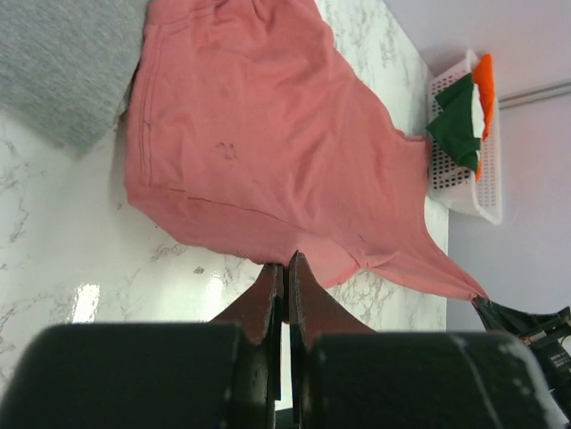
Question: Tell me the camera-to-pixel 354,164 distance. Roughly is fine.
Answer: Somewhere near 54 centimeters.

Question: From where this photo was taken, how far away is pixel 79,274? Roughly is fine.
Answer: Somewhere near 25 centimeters.

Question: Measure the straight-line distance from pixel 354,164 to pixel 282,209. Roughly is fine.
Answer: It's about 19 centimeters.

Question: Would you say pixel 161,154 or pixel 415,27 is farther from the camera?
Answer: My answer is pixel 415,27.

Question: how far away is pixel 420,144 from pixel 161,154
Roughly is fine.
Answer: Close to 56 centimeters.

